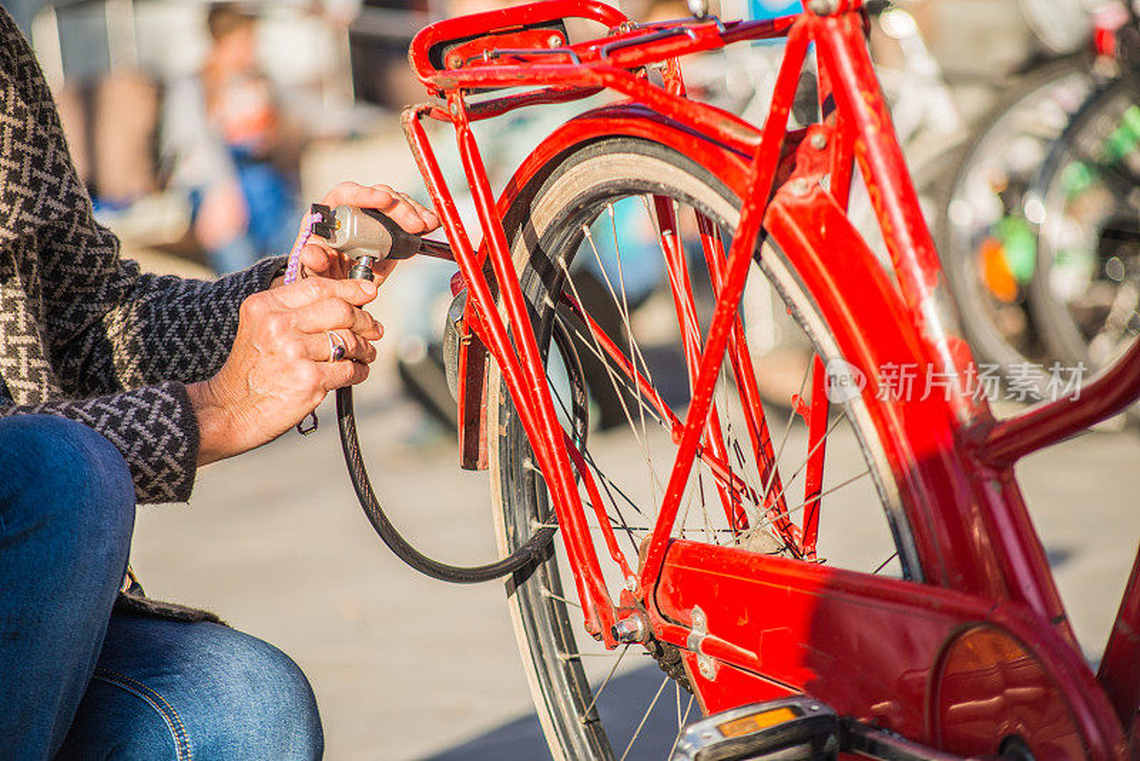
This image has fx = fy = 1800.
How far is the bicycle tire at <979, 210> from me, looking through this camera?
Maybe 255 centimetres.
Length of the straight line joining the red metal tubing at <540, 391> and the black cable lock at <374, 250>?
Roughly 15 centimetres.
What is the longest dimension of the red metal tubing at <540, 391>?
Best guess, 38 centimetres.
